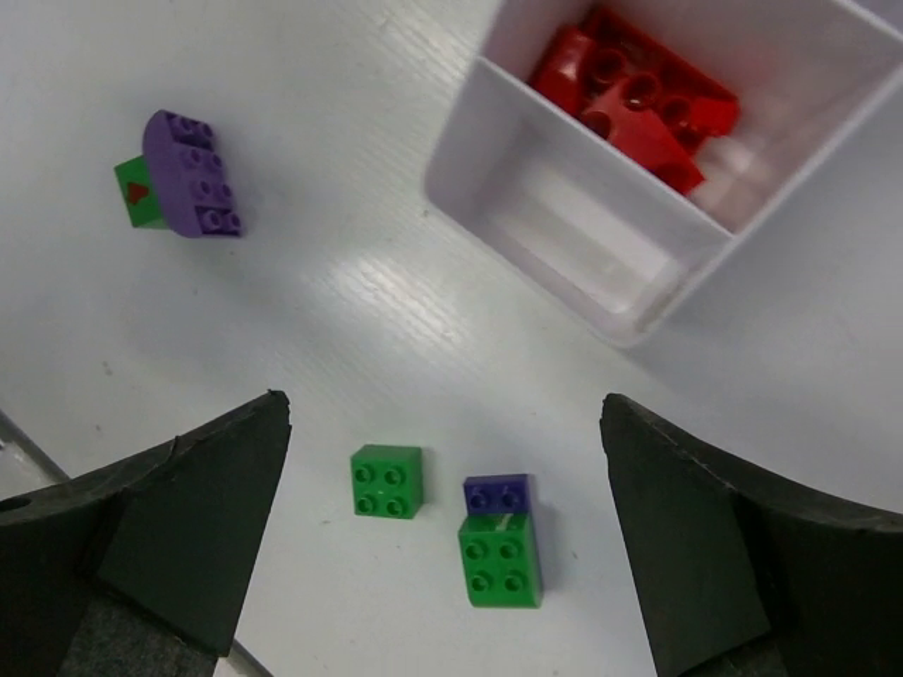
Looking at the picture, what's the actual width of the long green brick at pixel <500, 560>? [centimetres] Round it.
3 centimetres
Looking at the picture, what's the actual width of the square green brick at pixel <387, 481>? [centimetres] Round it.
3 centimetres
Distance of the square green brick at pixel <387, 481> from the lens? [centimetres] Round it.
27 centimetres
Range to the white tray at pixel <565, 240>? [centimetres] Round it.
25 centimetres
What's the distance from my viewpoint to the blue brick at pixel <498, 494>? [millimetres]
271 millimetres
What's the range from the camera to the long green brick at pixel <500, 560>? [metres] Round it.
0.26 metres
